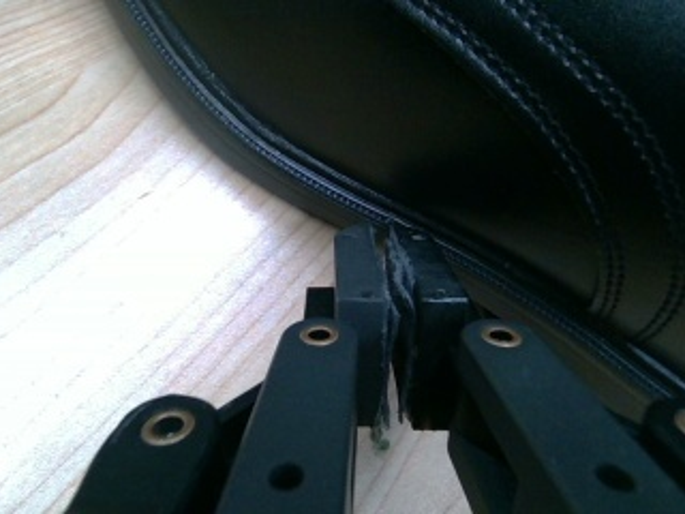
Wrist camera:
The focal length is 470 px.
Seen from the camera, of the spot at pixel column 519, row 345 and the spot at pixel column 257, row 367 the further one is the spot at pixel column 257, row 367.
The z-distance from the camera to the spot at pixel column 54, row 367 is 9 cm.
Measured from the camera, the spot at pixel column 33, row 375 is 9 cm away.
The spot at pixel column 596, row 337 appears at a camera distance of 9 cm.
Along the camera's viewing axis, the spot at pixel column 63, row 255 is 10 cm out.
